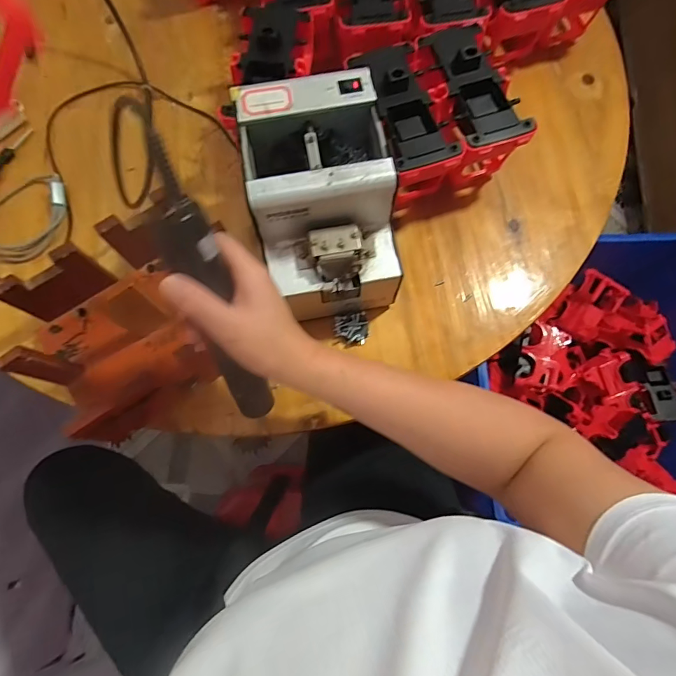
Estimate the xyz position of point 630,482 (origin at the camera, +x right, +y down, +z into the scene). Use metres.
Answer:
(0.199, 0.099, 0.288)

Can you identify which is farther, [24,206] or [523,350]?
[523,350]

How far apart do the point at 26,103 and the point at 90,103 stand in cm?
8.3

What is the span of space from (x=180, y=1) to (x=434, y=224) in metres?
0.48

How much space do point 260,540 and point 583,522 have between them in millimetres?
386

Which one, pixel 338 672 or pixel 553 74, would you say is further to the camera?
pixel 553 74

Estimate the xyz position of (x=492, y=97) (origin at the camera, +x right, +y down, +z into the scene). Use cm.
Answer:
(16.1, -25.1, 44.1)

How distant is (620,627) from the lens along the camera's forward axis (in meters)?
0.18

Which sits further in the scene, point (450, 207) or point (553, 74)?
point (553, 74)

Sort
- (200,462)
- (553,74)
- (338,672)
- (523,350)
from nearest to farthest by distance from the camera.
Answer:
(338,672)
(553,74)
(523,350)
(200,462)

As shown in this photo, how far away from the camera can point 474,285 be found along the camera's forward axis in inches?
18.66

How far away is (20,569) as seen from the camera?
2.873 ft

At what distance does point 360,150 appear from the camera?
0.41m

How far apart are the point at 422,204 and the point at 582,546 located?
0.37m

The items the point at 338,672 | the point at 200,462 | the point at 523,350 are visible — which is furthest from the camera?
the point at 200,462

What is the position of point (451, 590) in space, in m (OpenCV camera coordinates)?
(0.059, 0.133, 0.222)

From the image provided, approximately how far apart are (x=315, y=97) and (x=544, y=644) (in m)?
0.40

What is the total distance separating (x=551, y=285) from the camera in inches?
18.70

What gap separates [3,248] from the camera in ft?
1.59

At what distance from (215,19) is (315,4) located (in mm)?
200

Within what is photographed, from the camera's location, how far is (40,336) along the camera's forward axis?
44.9 cm

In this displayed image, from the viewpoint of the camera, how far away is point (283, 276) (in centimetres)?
38.8

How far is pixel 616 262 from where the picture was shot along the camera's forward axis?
3.480 feet
